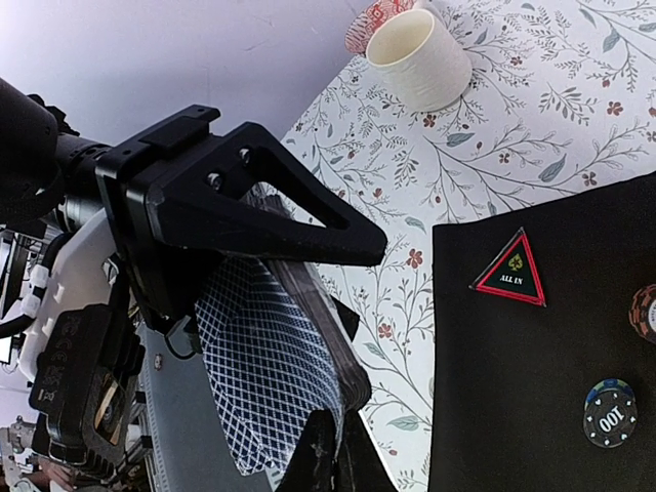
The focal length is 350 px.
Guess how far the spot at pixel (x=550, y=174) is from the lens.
That's 10.4 in.
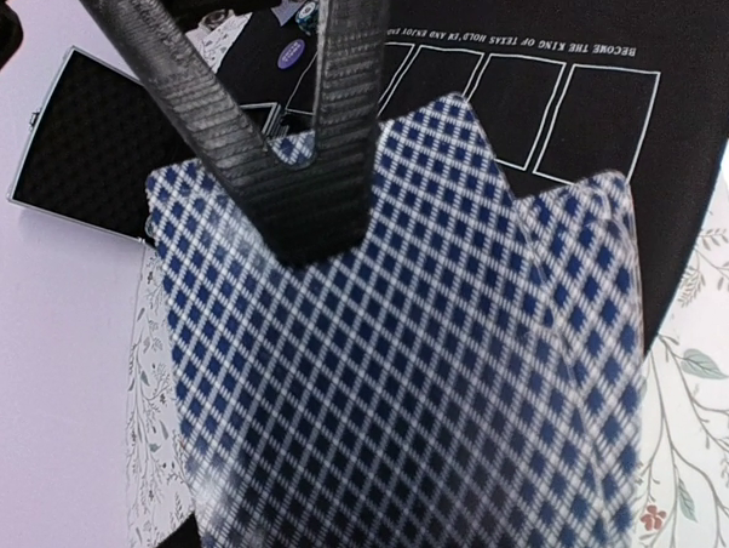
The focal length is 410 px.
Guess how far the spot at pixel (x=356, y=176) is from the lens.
That's 2.6 in.
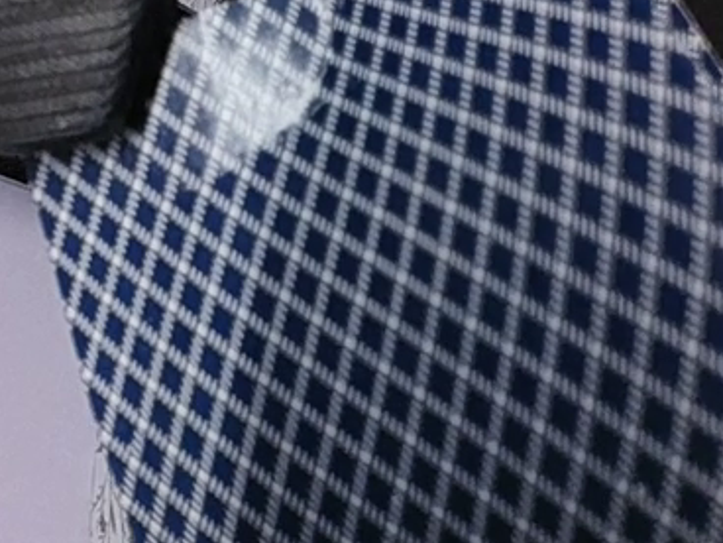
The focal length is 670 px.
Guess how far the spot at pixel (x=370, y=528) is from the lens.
That's 2.2 in.
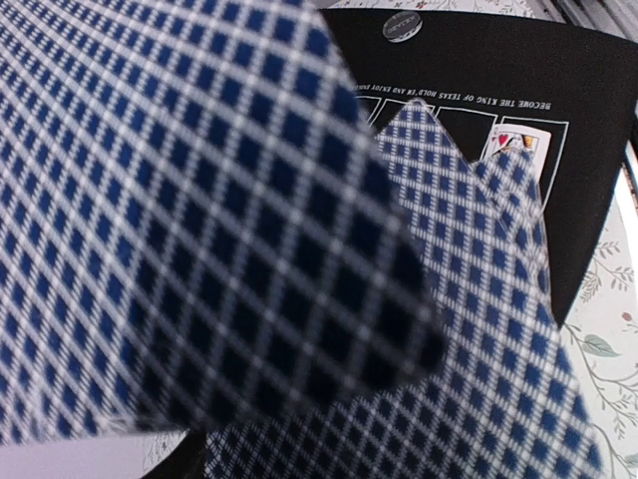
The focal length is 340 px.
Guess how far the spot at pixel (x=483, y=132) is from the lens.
That's 11.6 in.
